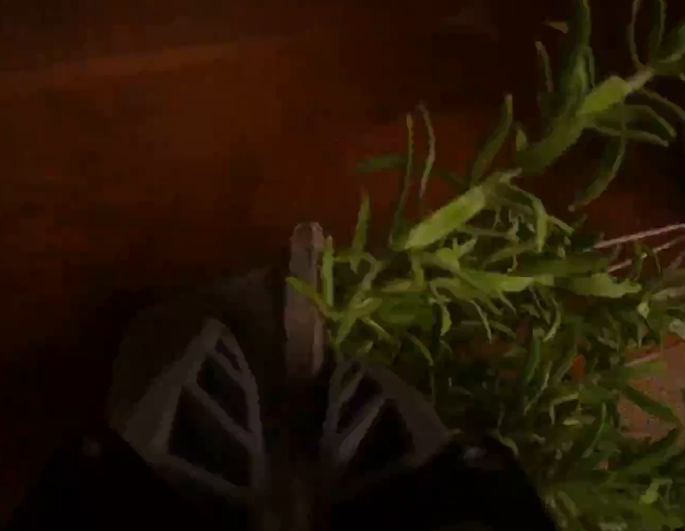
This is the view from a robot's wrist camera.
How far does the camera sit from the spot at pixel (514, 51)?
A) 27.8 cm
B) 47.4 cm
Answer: B
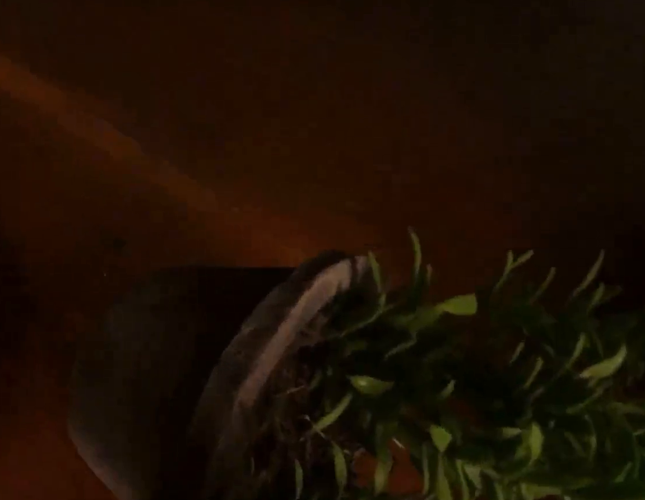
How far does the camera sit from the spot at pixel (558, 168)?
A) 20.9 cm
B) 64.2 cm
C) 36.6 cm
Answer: C
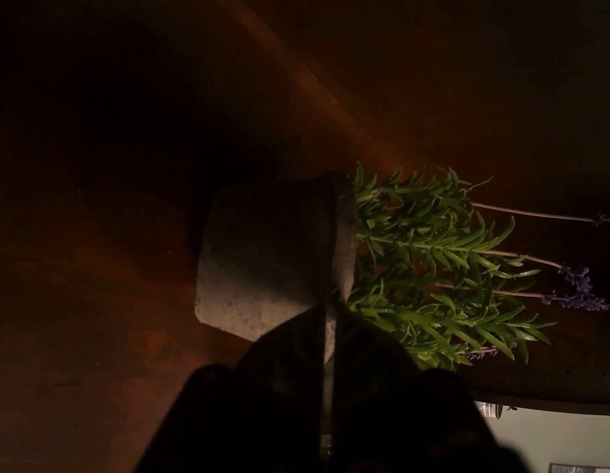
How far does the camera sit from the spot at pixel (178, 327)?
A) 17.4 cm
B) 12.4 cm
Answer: A
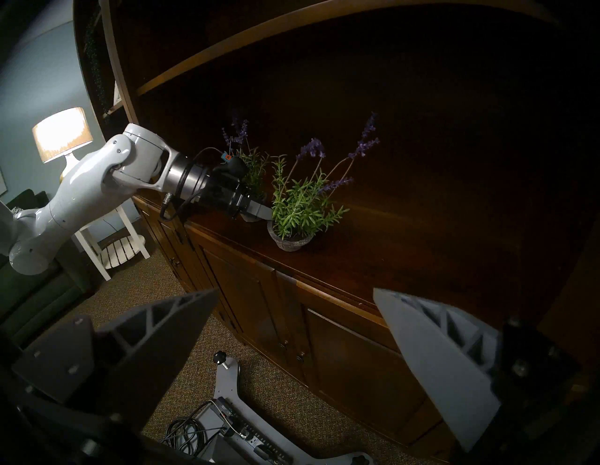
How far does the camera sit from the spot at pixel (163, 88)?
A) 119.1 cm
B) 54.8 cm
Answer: B
